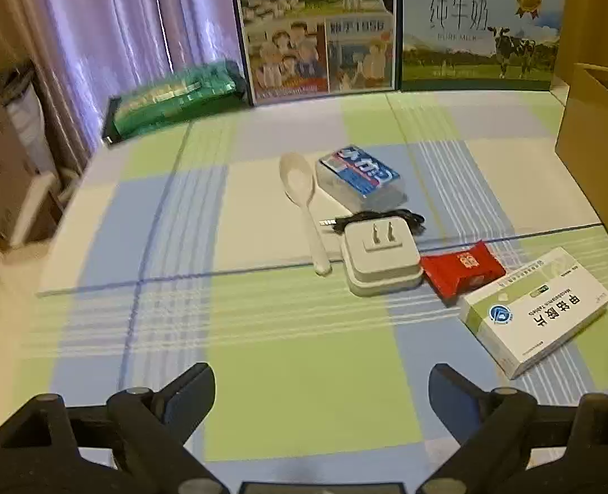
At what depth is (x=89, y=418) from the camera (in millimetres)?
85

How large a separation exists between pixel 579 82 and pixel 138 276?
1.709 ft

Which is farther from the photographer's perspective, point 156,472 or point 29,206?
point 29,206

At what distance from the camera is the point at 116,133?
0.553 m

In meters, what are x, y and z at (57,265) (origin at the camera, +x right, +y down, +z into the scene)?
(-0.271, 0.017, 0.402)

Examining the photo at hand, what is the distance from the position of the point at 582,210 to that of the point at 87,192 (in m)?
0.597

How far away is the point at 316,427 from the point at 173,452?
8.44 inches

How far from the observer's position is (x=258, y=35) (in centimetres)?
51.6

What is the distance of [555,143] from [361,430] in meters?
0.461

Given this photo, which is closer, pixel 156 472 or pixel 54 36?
pixel 156 472

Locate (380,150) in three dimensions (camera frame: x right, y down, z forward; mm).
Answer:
(90, -116, 487)

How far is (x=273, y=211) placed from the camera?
426 mm

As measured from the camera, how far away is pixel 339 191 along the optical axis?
41.6 centimetres

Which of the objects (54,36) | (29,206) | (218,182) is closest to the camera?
(218,182)

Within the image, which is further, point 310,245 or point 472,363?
point 310,245

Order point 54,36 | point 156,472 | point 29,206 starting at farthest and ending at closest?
point 54,36
point 29,206
point 156,472

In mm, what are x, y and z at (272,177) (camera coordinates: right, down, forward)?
(-36, -78, 467)

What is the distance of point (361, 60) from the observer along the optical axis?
557 mm

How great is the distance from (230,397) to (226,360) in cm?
3.3

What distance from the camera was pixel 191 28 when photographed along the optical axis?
4.268ft

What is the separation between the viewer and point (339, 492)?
0.191ft

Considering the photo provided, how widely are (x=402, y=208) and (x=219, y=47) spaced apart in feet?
4.051

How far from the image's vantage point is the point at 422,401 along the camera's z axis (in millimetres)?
269
